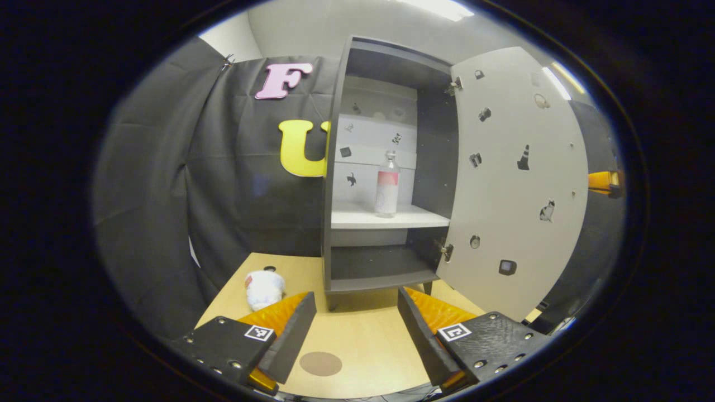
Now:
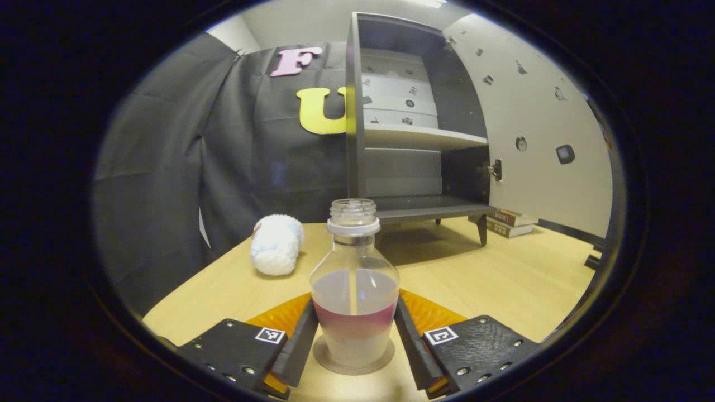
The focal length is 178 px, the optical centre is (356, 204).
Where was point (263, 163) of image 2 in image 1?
[246, 199]
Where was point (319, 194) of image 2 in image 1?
[297, 232]
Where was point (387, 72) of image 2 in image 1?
[374, 113]
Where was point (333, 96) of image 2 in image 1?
[315, 132]
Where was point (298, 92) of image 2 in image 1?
[281, 124]
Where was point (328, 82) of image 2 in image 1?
[312, 113]
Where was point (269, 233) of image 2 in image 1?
[259, 287]
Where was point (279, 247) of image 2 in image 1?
[268, 299]
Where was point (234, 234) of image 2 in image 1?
[223, 261]
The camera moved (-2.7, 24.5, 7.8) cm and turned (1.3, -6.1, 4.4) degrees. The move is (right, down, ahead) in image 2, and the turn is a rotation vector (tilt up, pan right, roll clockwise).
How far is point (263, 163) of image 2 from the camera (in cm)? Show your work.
Match in image 1: (246, 199)
Lens distortion: too large to triangulate
Estimated depth ≈ 72.5 cm
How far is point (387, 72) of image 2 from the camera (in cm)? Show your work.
Match in image 1: (374, 113)
Lens distortion: too large to triangulate
Estimated depth ≈ 56.5 cm
